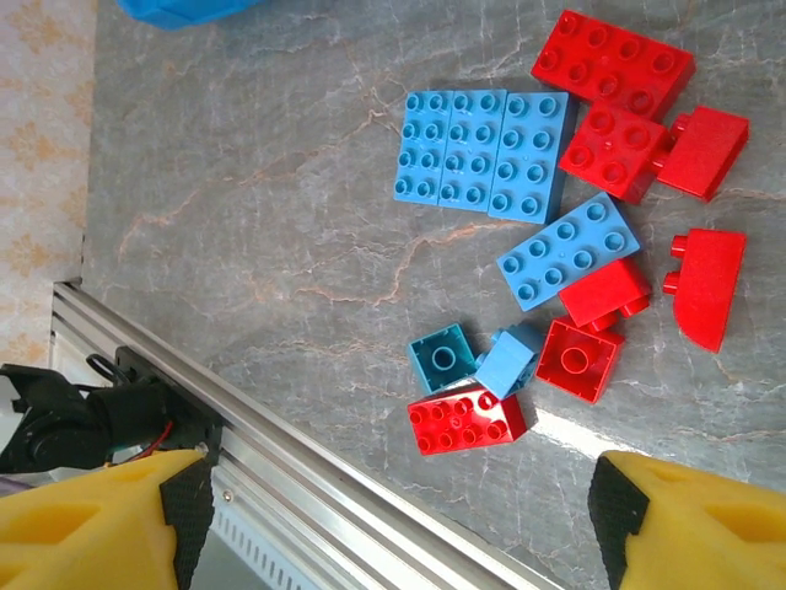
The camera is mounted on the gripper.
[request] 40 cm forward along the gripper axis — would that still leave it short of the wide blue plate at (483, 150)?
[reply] No.
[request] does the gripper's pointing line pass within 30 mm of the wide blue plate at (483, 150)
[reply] No.
